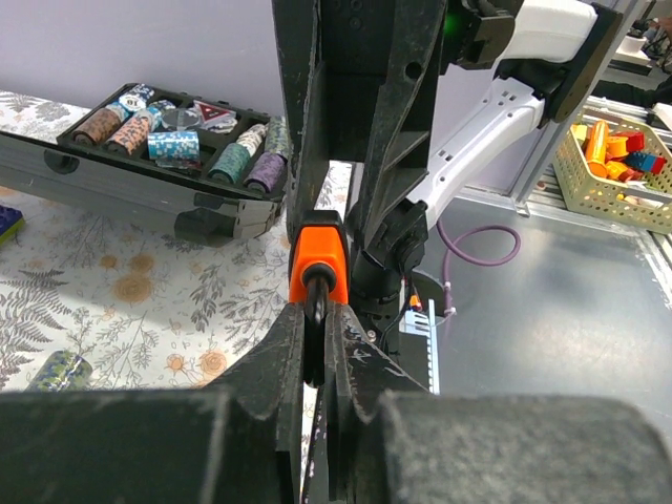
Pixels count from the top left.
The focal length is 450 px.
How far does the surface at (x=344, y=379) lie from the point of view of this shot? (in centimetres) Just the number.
8.2

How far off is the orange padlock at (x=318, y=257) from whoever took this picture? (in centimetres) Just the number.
14.8

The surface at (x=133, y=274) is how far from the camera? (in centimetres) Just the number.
54.1

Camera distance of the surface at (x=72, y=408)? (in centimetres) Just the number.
3.2

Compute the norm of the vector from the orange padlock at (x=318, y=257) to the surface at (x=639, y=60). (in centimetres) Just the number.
165.4

